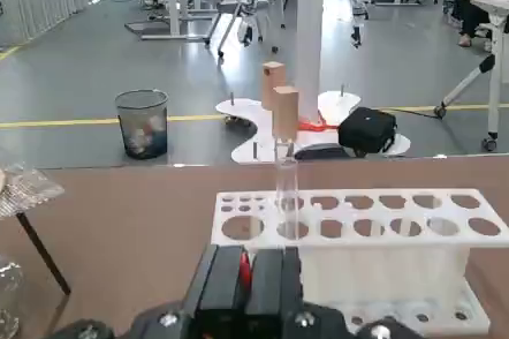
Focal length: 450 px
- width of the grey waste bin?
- About 0.2 m, judging by the image.
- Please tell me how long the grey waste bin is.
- It comes to about 0.3 m.
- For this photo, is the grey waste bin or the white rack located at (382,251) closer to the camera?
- It's the white rack.
